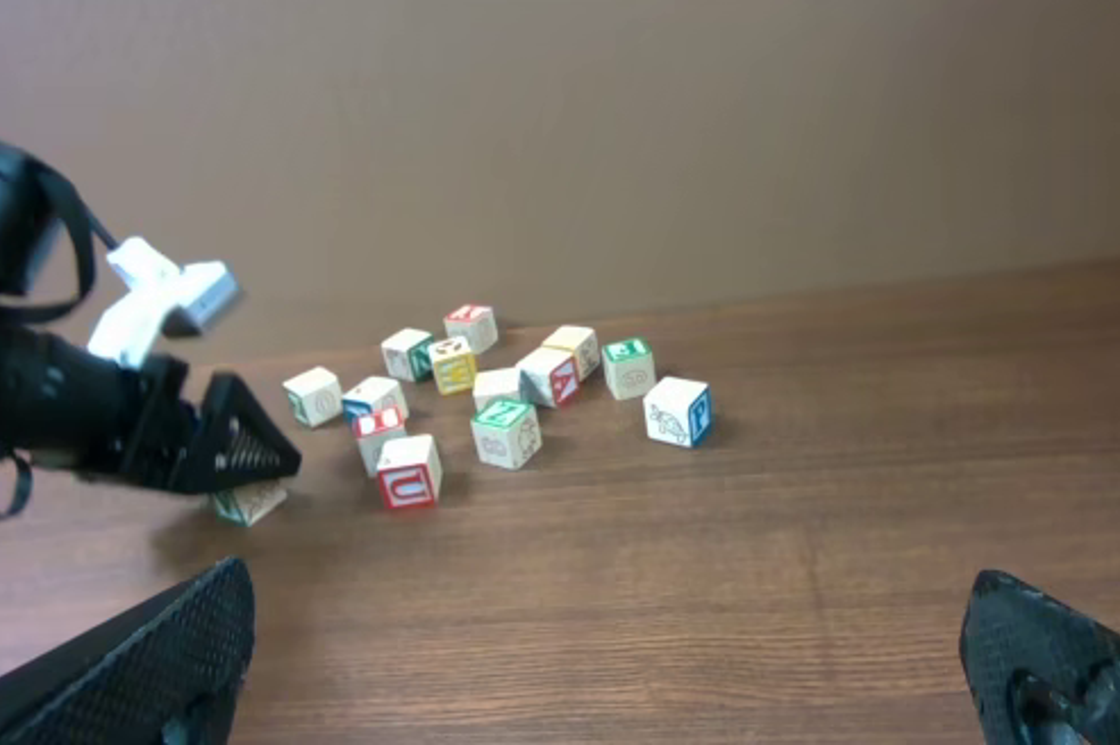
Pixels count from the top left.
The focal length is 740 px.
Operator: I need the width of the baseball block near (x=507, y=425).
Robot: Approximately 4 centimetres
Operator: Determine whether the pale wooden cube near (x=678, y=400) is narrower than 2 centimetres.
Robot: Nope
